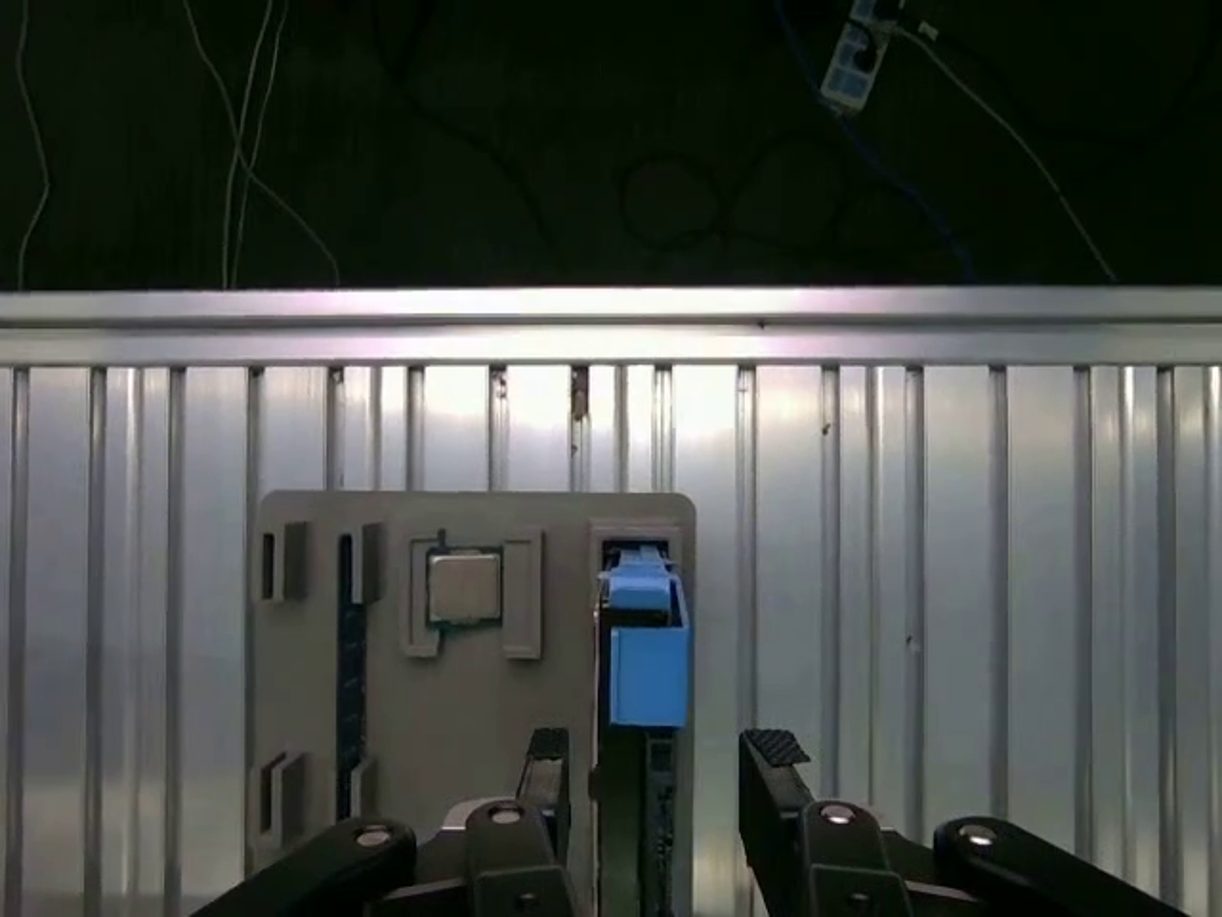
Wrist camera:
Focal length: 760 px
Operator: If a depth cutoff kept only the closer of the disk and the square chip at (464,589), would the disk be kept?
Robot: Yes
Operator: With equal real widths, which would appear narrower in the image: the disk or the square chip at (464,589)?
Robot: The square chip
